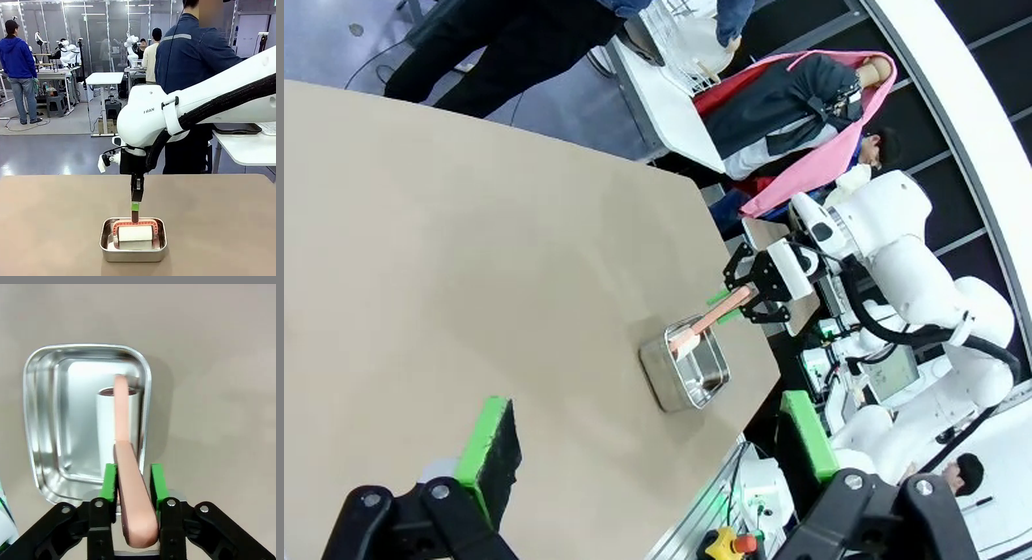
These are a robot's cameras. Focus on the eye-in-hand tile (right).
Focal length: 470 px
Q1. Tell me how far into the scene point [757, 182] sits, measured from the camera. Answer in a sentence.
A1. It's about 2.21 meters away.

Q2. distance from camera to the table at [420, 243]? Tell me briefly.
A2. Roughly 0.42 meters.

Q3. depth of point [492, 62]
Tell me briefly.
A3. Close to 1.11 meters.

Q4. Along the camera's optical axis, how much farther is point [971, 49] than point [1025, 473]? Answer in a sentence.
A4. Point [971, 49] is 0.65 meters farther back.

Q5. Is it point [363, 451] or point [329, 517] that's farther from the camera? Answer in a sentence.
A5. The farther one is point [363, 451].

Q6. depth from camera for point [588, 107]
Tell me briefly.
A6. Maybe 3.01 meters.

Q7. I'd like to know the distance between the table at [420, 243] and point [1025, 473]. Answer in a sentence.
A7. That's roughly 4.49 meters.

